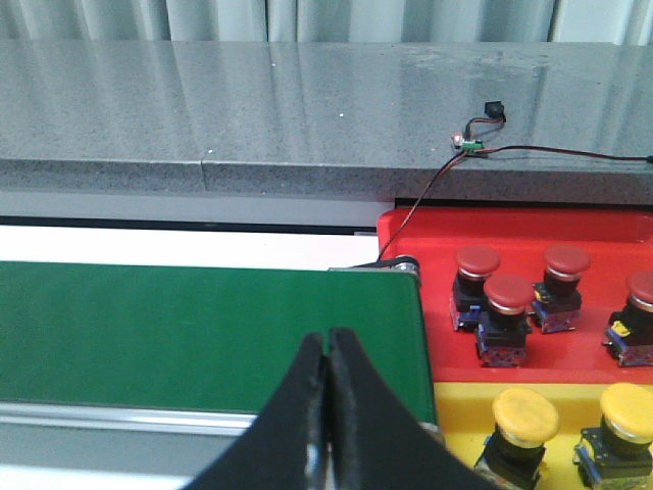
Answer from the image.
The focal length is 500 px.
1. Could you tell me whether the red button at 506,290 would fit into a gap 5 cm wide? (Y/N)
Y.
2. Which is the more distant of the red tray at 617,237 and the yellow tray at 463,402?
The red tray.
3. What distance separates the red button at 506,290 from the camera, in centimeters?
39.4 cm.
